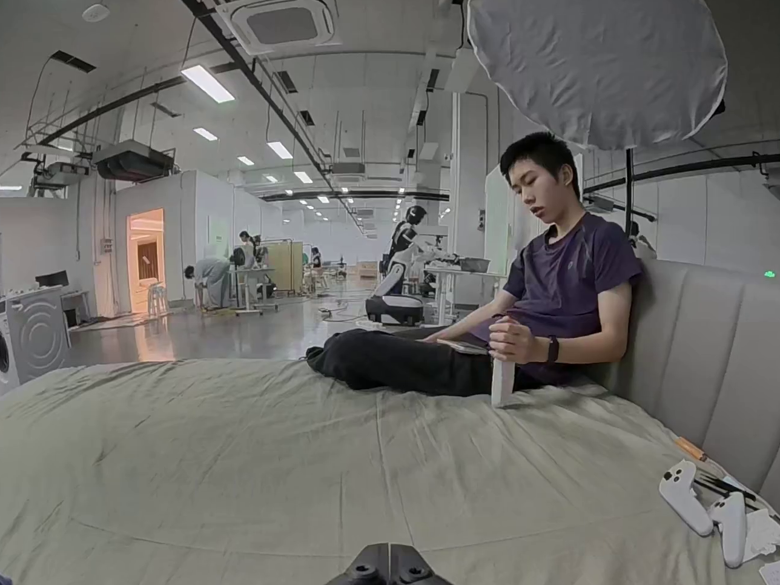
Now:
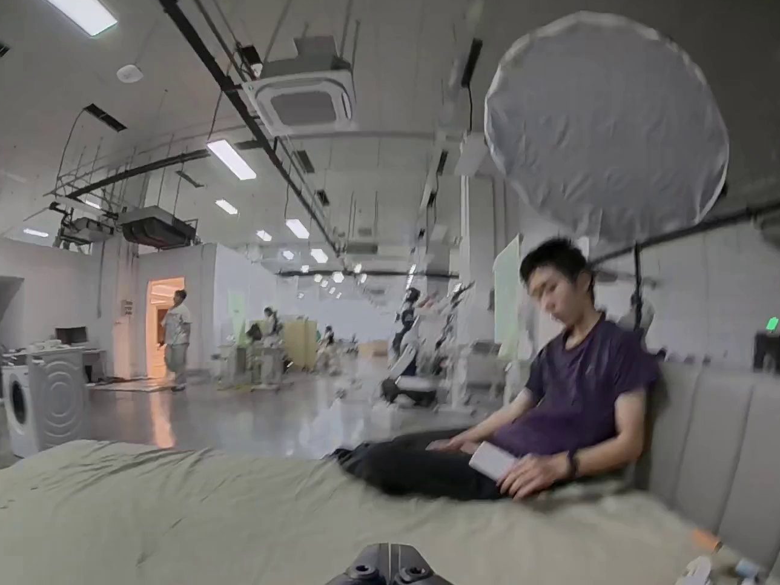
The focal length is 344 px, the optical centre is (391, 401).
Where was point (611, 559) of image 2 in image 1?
[589, 456]
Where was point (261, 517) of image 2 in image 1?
[223, 413]
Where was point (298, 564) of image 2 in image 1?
[254, 454]
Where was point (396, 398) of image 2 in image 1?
[381, 317]
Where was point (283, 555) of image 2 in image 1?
[239, 446]
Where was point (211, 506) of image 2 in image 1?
[176, 408]
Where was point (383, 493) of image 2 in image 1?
[350, 387]
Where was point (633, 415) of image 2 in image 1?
[616, 311]
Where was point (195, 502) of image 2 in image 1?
[161, 406]
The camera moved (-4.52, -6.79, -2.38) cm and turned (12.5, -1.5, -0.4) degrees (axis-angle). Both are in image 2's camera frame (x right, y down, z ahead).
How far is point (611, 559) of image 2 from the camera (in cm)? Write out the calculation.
In image 1: (589, 456)
Lens distortion: too large to triangulate
Depth ≈ 40.6 cm
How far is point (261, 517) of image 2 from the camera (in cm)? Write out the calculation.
In image 1: (223, 413)
Lens distortion: too large to triangulate
Depth ≈ 56.3 cm
